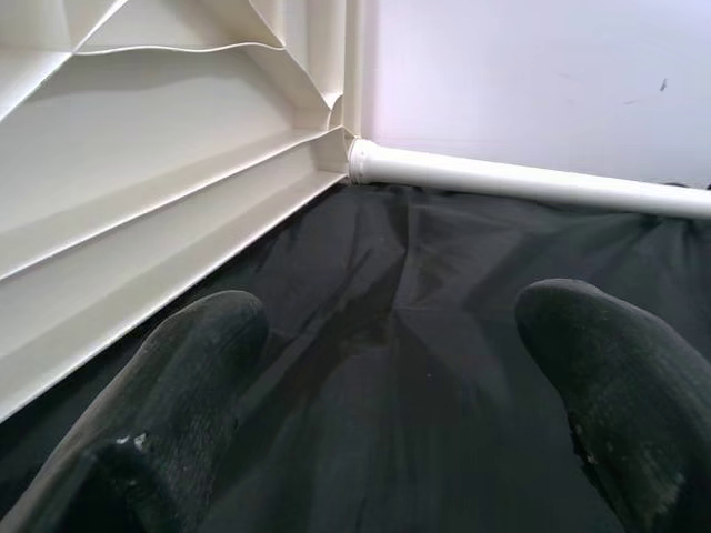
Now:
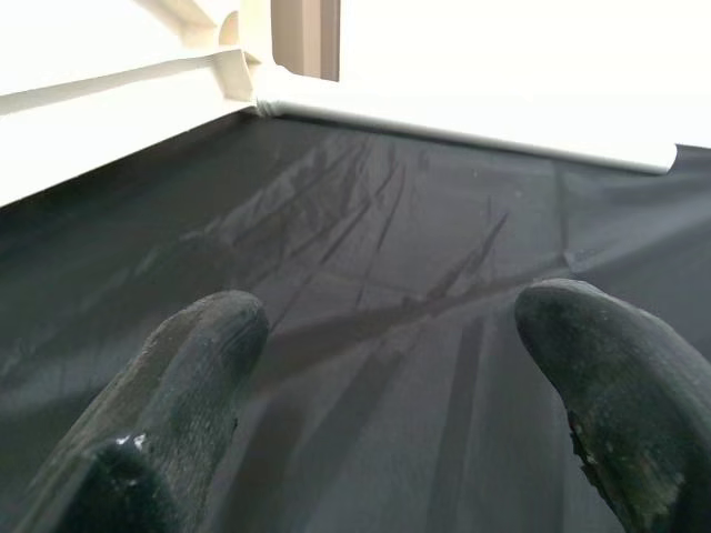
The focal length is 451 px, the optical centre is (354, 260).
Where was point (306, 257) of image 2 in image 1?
hidden
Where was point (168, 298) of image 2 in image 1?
hidden
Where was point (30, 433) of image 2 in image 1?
out of view
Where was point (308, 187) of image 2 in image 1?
hidden
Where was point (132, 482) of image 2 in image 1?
on the gripper
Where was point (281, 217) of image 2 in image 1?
hidden
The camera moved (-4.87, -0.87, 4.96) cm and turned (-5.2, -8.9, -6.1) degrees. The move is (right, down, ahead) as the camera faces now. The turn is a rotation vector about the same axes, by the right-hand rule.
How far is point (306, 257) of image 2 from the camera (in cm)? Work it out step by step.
In image 1: hidden, so can't triangulate
Estimated depth ≈ 25.2 cm
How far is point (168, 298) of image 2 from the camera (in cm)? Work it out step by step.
In image 1: hidden, so can't triangulate
Estimated depth ≈ 21.7 cm
